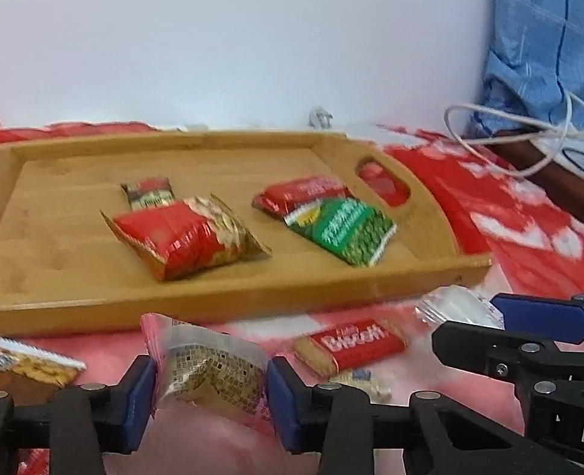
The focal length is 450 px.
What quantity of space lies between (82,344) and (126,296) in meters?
0.037

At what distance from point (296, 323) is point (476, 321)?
0.337 feet

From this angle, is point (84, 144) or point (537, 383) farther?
point (84, 144)

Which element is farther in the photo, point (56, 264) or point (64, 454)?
point (56, 264)

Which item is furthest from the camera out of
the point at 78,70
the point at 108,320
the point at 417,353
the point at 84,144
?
the point at 78,70

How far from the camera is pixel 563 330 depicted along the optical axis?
6.93 inches

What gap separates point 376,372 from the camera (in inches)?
8.98

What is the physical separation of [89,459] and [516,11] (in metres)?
0.775

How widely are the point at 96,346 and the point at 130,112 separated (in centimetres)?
45.6

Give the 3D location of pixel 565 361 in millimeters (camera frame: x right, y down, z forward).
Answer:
(95, 40, 129)

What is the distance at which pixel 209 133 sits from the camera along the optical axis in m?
0.436

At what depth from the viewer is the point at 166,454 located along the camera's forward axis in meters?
0.169

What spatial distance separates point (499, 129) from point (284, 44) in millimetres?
372

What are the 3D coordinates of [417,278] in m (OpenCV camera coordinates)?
(0.078, 0.025, 0.272)

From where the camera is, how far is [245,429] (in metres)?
0.187

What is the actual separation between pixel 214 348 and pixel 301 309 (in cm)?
10.7

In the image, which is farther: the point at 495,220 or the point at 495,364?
the point at 495,220

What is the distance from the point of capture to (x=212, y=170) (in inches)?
15.38

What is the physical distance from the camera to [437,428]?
0.268ft

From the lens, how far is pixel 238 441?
0.181 metres

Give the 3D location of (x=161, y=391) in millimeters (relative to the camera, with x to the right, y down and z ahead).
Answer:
(-42, 51, 139)

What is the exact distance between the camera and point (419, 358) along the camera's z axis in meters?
0.242

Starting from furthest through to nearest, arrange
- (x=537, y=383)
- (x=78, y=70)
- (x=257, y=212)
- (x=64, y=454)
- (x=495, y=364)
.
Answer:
(x=78, y=70)
(x=257, y=212)
(x=495, y=364)
(x=537, y=383)
(x=64, y=454)
